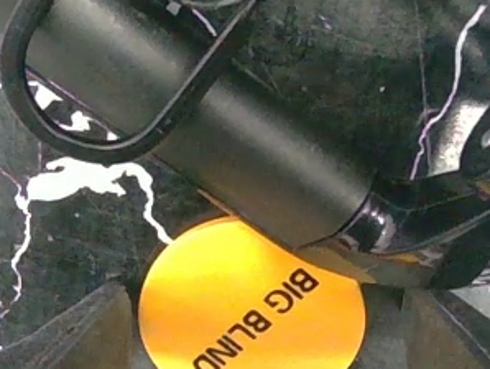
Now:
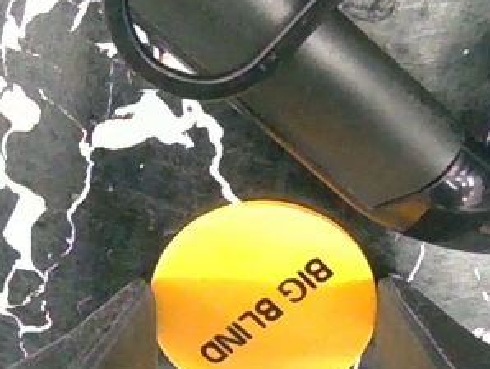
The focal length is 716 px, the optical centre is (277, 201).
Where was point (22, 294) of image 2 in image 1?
out of view
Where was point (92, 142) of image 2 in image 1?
[28, 195]
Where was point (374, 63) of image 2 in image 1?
[275, 116]
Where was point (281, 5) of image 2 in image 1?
[174, 70]
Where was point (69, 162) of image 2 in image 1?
[8, 215]
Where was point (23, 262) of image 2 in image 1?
out of view
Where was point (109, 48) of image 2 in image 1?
hidden
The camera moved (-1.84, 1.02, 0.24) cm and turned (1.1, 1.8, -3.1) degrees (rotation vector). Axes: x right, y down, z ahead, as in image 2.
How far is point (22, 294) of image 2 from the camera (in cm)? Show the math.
Match in image 1: out of view, so can't triangulate
Depth by eye ≈ 15.2 cm
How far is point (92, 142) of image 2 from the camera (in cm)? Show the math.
Match in image 1: (28, 195)
Lens distortion: small
With the camera's turn undone = (28, 195) rotated by (-1.1, -1.8, 3.1) degrees = (3, 195)
Shift in x = 3 - 92 = -89 px
Pixels from centre = 3 - 277 = -274 px
Depth = (focal length * move right - pixels from centre * move ahead) / shift = (716 * (-1.84) - (-274) * 0.24) / (-89) = (-1317.44 - (-65.76)) / (-89) = -1251.68 / (-89) = 14.1 cm
